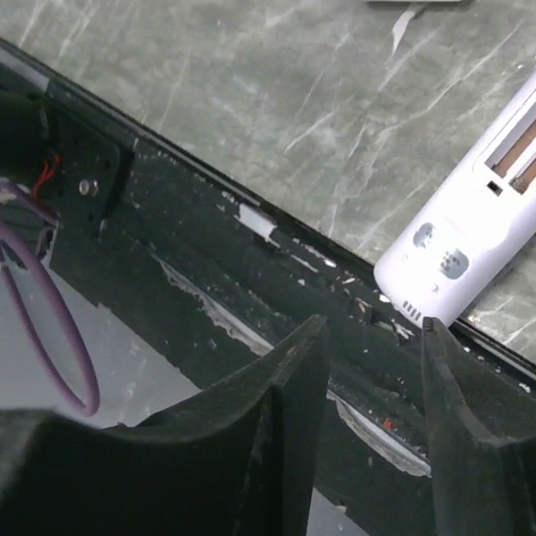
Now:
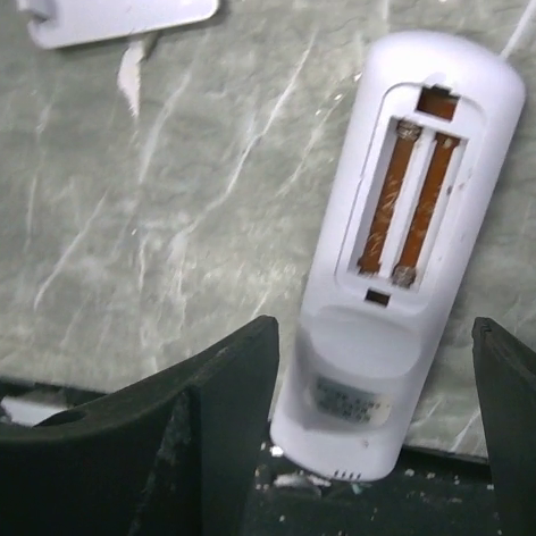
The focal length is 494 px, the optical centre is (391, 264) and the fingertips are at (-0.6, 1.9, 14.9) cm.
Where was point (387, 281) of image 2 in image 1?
[507, 183]
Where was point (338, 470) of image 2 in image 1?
[407, 302]
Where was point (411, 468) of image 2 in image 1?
[468, 347]
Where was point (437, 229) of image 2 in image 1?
out of view
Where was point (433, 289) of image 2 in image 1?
[534, 198]
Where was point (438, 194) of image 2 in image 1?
out of view
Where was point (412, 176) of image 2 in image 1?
out of view
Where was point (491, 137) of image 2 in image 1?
out of view
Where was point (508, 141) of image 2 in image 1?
out of view
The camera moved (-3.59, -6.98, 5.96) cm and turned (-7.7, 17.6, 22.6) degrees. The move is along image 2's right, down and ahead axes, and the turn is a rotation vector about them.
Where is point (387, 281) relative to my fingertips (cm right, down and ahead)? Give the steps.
Same point in image 1: (507, 183)
Lens distortion: small
Corrected for the turn = (507, 183) rotated by (7.7, -17.6, -22.6) degrees = (304, 106)
Shift in y = 106 - 281 = -175 px
Pixels from centre = 106 - 264 = -158 px
Depth = (focal length × move down - pixels from centre × move ahead) / shift = (494 × (-6.98) - (-158) × 5.96) / (-175) = (-3448.12 - (-941.68)) / (-175) = -2506.44 / (-175) = 14.3 cm
Right of the camera = (x - centre x) × depth / focal length = (387 - 391) × 14.3 / 494 = -0.1 cm
Down from the camera = (y - centre y) × depth / focal length = (281 - 264) × 14.3 / 494 = 0.5 cm
Offset = (right, down, depth) - fingertips = (-0.1, 0.5, 14.3) - (-0.6, 1.9, 14.9) = (0.5, -1.4, -0.6) cm
Between the fingers? maybe
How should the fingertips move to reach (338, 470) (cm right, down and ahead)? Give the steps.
Same point in image 1: (407, 302)
Lens distortion: small
Corrected for the turn = (407, 302) rotated by (7.7, -17.6, -22.6) degrees = (256, 258)
Shift in y = 258 - 470 = -212 px
Pixels from centre = 258 - 264 = -6 px
Depth = (focal length × move down - pixels from centre × move ahead) / shift = (494 × (-6.98) - (-6) × 5.96) / (-212) = (-3448.12 - (-35.76)) / (-212) = -3412.36 / (-212) = 16.1 cm
Right of the camera = (x - centre x) × depth / focal length = (338 - 391) × 16.1 / 494 = -1.7 cm
Down from the camera = (y - centre y) × depth / focal length = (470 - 264) × 16.1 / 494 = 6.7 cm
Offset = (right, down, depth) - fingertips = (-1.7, 6.7, 16.1) - (-0.6, 1.9, 14.9) = (-1.1, 4.8, 1.2) cm
Between the fingers? no
